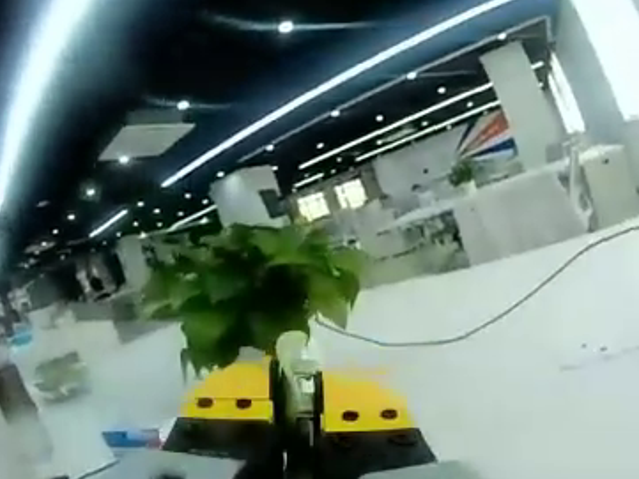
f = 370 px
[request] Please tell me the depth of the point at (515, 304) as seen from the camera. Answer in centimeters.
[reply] approximately 64.6cm
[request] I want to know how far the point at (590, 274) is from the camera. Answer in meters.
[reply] approximately 0.595m
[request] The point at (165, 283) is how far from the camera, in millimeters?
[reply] approximately 540mm
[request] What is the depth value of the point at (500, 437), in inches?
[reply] approximately 12.9in
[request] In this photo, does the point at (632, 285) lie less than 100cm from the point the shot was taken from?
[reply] yes
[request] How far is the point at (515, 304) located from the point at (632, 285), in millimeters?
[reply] approximately 237mm
